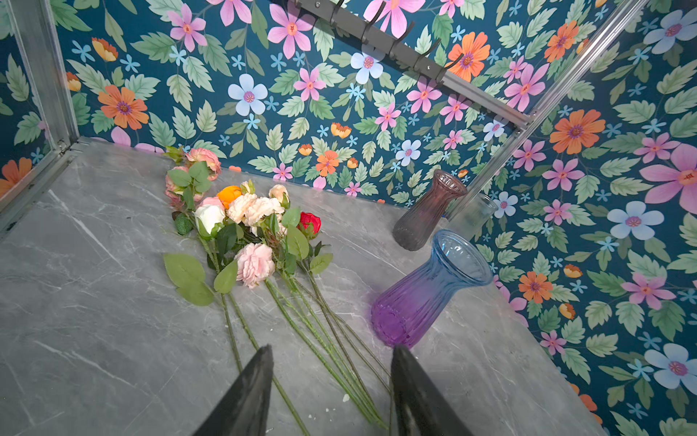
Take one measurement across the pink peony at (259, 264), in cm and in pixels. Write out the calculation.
Physical size ~ 6.0 cm
Endpoints: (237, 267), (273, 263)
Size in the image = sqrt((273 - 237)**2 + (267 - 263)**2) = 36 px
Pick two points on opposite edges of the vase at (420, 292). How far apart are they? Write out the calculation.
Physical size ~ 23.3 cm
Endpoints: (374, 330), (475, 248)
Size in the image = sqrt((475 - 374)**2 + (330 - 248)**2) = 130 px
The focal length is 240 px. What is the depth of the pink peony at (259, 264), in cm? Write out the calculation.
Depth = focal length * physical size / size in the image = 240 * 6.0 / 36 = 40.0 cm
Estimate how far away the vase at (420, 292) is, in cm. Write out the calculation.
Depth = focal length * physical size / size in the image = 240 * 23.3 / 130 = 43.0 cm
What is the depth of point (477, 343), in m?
0.58
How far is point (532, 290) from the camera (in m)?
0.75
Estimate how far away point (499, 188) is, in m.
0.88
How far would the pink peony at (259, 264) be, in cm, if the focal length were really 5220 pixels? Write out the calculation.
Depth = focal length * physical size / size in the image = 5220 * 6.0 / 36 = 870.0 cm
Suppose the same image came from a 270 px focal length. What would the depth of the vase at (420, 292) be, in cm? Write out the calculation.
Depth = focal length * physical size / size in the image = 270 * 23.3 / 130 = 48.4 cm
